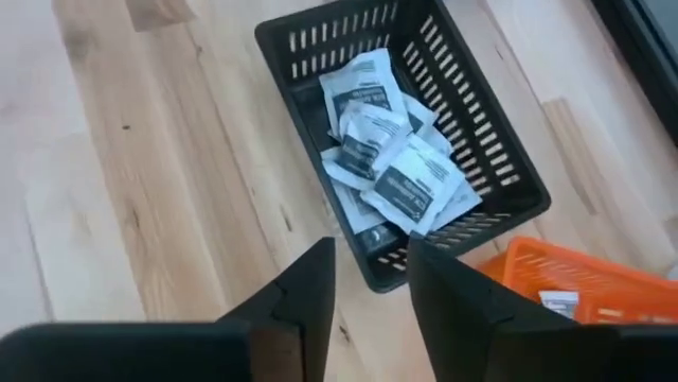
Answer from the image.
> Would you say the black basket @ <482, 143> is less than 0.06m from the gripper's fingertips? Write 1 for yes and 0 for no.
0
